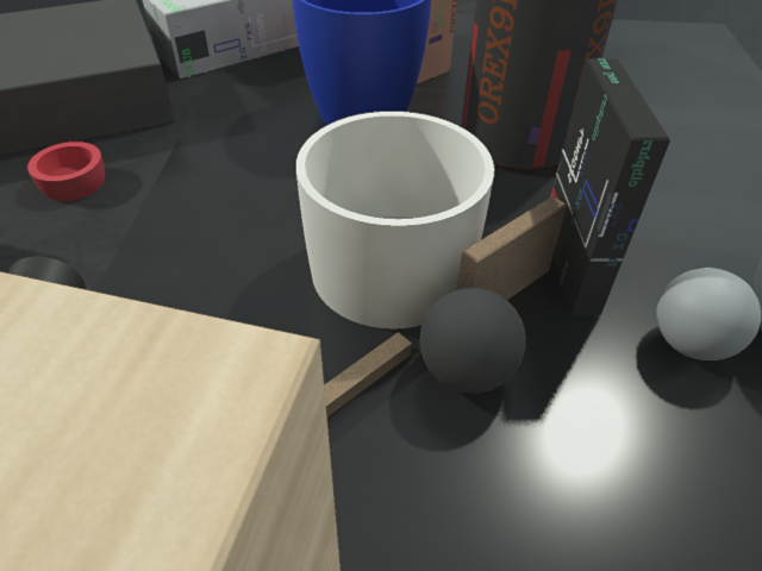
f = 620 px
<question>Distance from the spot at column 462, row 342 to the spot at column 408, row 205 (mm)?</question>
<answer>117 millimeters</answer>
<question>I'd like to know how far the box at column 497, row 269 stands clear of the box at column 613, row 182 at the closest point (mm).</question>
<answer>4 millimeters</answer>
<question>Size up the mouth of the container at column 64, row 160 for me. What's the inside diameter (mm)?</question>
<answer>30 millimeters</answer>
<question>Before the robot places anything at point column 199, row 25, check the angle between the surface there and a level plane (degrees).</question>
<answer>90°</answer>
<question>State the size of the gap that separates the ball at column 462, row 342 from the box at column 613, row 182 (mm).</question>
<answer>40 millimeters</answer>
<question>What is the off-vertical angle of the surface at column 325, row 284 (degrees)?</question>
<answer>4°</answer>
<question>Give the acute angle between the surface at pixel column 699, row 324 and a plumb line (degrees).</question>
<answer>26°</answer>
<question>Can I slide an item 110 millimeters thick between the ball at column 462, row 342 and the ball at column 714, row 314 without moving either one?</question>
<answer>nope</answer>
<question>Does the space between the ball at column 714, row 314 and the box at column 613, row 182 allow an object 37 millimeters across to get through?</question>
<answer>nope</answer>
